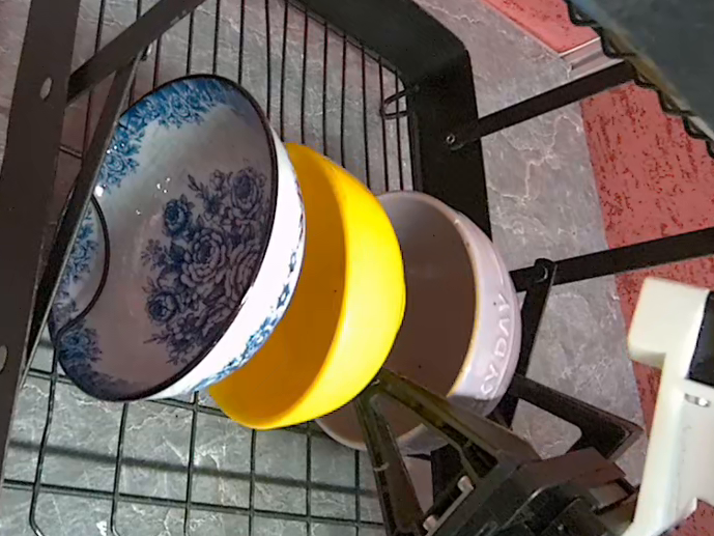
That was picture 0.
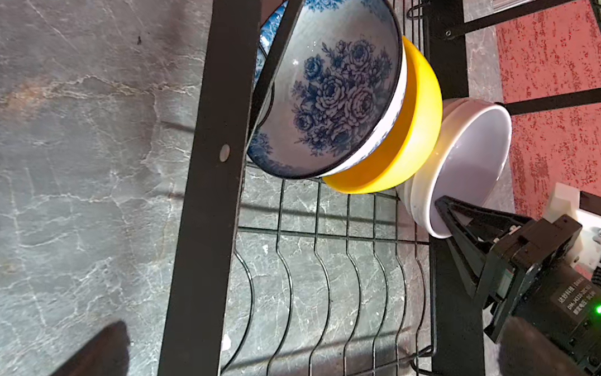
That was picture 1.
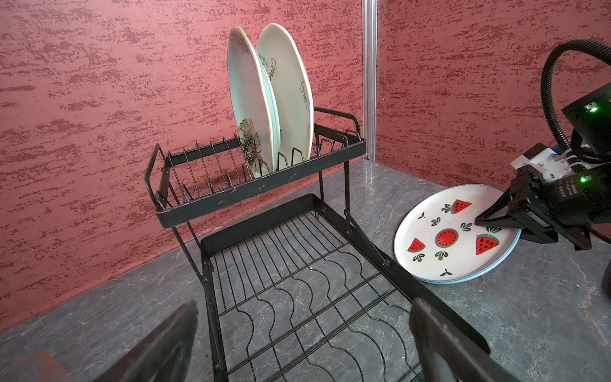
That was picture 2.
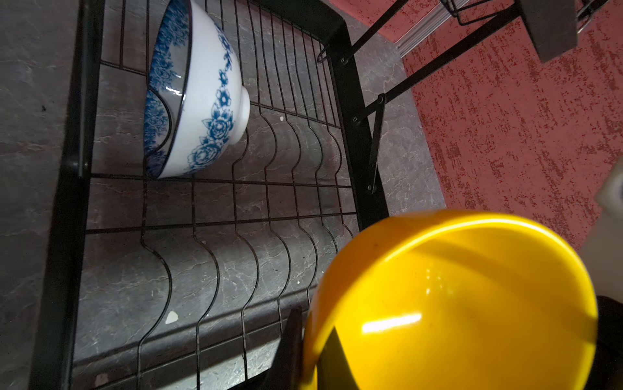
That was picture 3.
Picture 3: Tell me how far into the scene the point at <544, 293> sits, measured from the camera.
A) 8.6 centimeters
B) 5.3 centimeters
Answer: A) 8.6 centimeters
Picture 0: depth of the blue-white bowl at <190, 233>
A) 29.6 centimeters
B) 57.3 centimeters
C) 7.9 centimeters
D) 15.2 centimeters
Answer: A) 29.6 centimeters
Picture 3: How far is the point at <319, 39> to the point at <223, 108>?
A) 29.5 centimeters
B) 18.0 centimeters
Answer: A) 29.5 centimeters
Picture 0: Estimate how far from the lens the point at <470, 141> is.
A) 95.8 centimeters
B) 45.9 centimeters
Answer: B) 45.9 centimeters
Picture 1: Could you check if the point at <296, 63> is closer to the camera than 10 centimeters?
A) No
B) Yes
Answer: A) No
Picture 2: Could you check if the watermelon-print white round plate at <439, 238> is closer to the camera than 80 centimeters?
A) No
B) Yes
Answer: B) Yes
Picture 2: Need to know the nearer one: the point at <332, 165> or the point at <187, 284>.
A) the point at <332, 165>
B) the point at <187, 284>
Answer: A) the point at <332, 165>
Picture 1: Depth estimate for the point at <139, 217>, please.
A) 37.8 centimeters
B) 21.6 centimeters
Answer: B) 21.6 centimeters
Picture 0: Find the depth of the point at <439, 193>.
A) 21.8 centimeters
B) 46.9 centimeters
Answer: B) 46.9 centimeters
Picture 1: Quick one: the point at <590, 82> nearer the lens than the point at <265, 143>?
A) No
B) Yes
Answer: A) No
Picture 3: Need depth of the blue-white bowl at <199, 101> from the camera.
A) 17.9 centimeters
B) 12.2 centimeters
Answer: B) 12.2 centimeters
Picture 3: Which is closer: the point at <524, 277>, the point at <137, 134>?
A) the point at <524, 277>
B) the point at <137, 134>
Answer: A) the point at <524, 277>
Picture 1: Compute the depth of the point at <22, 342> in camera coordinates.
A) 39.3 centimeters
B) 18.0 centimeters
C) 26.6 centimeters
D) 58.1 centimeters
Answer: B) 18.0 centimeters
